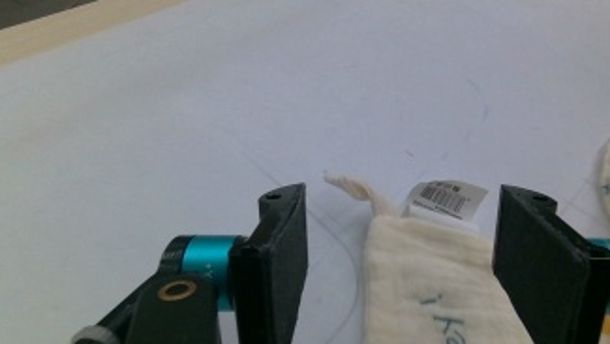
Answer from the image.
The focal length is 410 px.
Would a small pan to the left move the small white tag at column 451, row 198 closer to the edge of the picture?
yes
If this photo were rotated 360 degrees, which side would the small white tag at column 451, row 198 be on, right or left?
right
